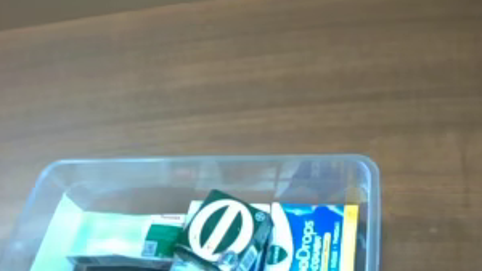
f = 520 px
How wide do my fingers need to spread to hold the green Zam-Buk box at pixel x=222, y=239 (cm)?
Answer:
7.0
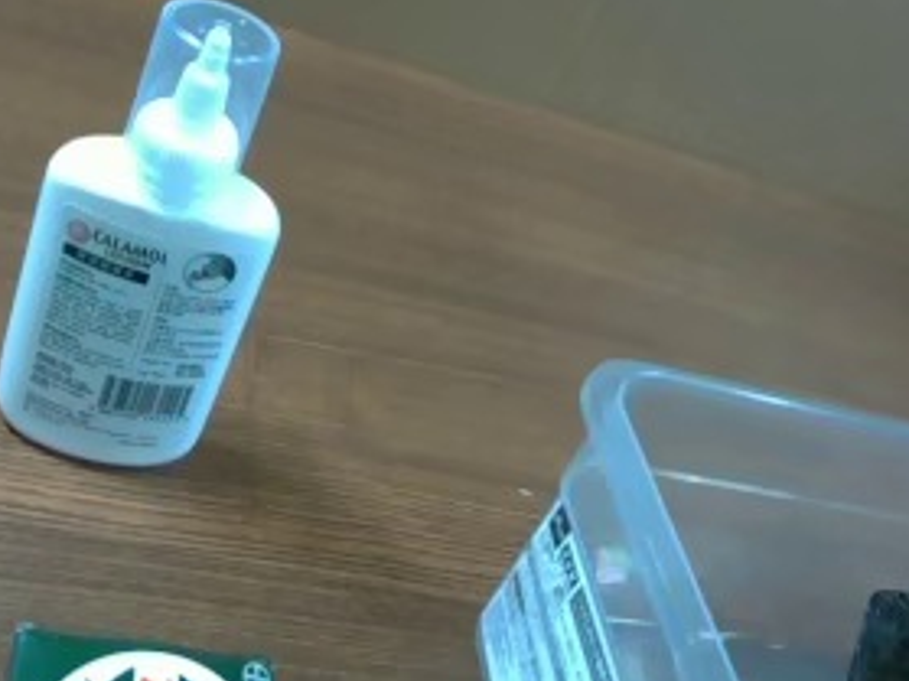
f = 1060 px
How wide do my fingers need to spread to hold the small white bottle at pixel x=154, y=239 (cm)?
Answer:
6.1
